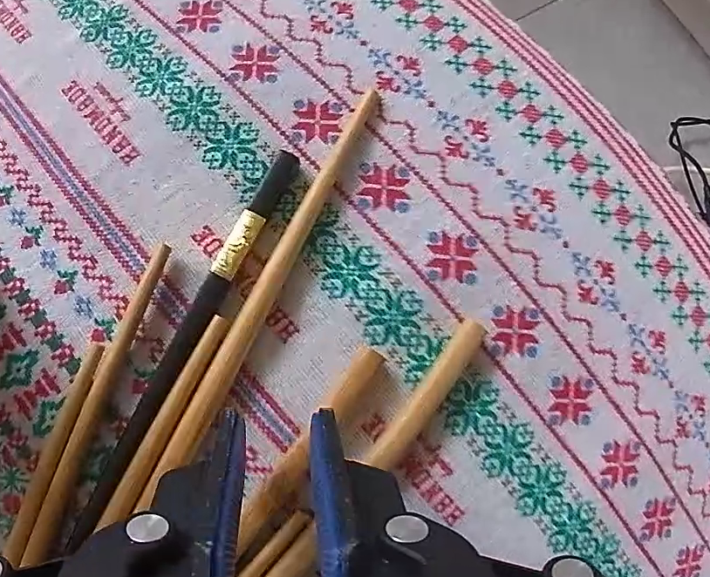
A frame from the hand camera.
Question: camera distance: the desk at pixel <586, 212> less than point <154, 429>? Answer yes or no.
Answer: No.

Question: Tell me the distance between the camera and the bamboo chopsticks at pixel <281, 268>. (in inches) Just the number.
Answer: 5.6

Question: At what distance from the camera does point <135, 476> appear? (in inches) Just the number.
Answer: 5.1

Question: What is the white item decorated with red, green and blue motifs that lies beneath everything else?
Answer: A patterned tablecloth

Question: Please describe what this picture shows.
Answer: A gripper with two dark blue-edged jaws is positioned over several light wooden sticks and one black stick with a gold band, all lying on a patterned cloth.

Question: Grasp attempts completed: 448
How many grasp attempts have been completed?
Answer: 448 grasp attempts

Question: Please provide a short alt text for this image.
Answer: Gripper jaws above slender sticks on a decorative cloth.

